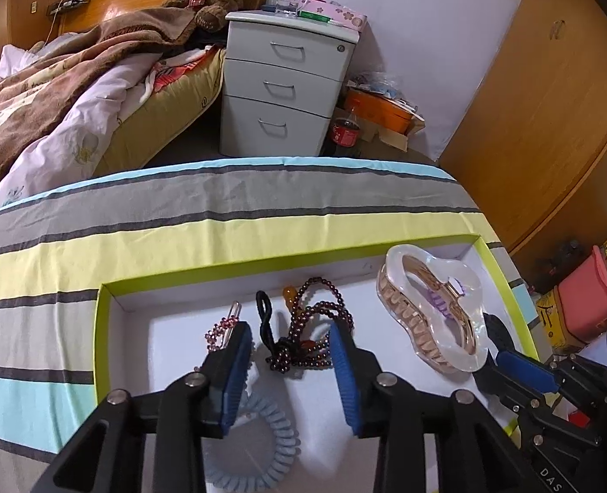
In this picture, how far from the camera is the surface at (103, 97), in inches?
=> Looks like 13.8 inches.
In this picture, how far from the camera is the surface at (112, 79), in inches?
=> Looks like 15.0 inches.
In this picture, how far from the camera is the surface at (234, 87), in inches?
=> Looks like 30.0 inches.
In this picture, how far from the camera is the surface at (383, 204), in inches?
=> Looks like 9.3 inches.
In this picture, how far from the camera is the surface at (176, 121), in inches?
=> Looks like 24.9 inches.
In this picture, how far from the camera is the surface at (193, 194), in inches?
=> Looks like 7.4 inches.
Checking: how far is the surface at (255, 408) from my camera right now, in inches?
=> About 4.3 inches from the camera.
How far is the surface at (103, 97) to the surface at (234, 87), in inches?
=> About 19.7 inches apart.
